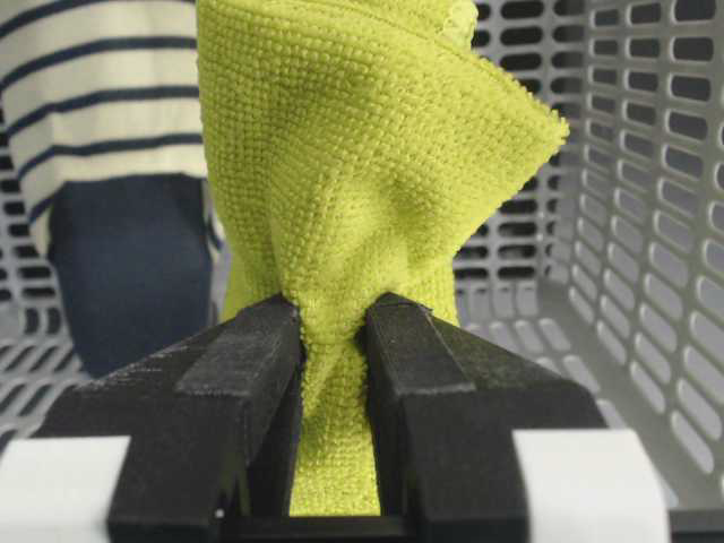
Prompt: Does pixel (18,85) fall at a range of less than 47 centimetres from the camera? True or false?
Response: True

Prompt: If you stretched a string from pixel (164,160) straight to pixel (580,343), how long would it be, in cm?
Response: About 19.7 centimetres

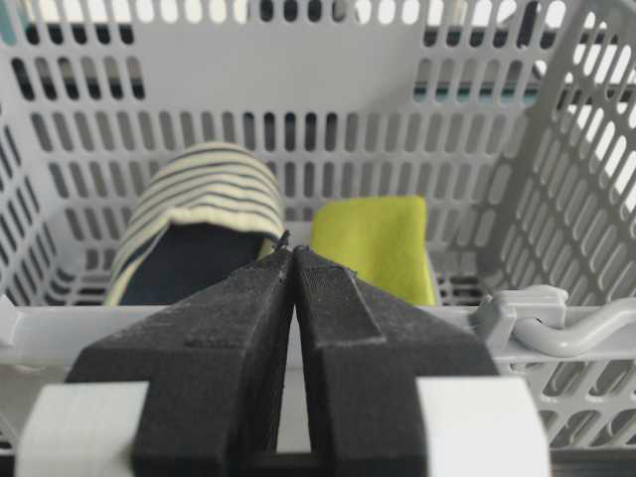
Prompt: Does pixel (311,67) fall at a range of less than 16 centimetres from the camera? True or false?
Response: False

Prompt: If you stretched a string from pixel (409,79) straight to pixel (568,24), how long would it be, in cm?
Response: About 10.0 centimetres

